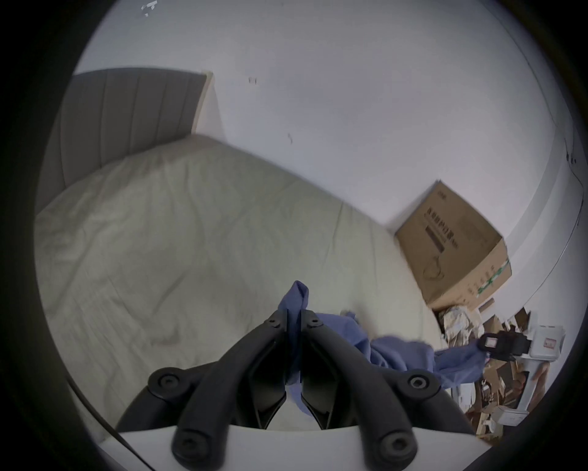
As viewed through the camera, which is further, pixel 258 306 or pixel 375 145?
pixel 375 145

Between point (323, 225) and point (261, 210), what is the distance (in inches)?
9.90

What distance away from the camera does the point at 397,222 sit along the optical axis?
1.061 metres

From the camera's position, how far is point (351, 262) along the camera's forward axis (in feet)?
1.908

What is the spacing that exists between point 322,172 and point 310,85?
49.6 centimetres

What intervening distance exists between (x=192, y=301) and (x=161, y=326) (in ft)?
0.247

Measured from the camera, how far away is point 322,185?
987 mm

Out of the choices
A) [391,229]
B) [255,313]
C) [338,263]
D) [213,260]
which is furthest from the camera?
[391,229]

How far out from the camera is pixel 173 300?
0.804 ft

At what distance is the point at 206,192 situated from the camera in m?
0.485

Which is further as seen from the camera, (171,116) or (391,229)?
(391,229)

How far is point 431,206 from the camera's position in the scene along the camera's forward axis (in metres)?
0.847

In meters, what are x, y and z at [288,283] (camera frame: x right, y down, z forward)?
(-0.013, 0.111, 0.398)

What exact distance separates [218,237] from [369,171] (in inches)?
34.42

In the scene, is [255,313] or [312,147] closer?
[255,313]

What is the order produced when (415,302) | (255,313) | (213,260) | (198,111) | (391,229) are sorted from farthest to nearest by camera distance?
(391,229), (198,111), (415,302), (213,260), (255,313)

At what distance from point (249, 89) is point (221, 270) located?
3.050ft

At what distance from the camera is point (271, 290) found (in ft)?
1.193

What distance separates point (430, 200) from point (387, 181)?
327 mm

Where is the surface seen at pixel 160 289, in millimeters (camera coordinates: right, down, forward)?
(-242, 97, 242)

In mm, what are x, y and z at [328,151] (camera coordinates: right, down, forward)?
(187, -460, 867)

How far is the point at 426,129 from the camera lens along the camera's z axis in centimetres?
66.6

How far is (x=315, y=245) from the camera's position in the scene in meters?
0.554
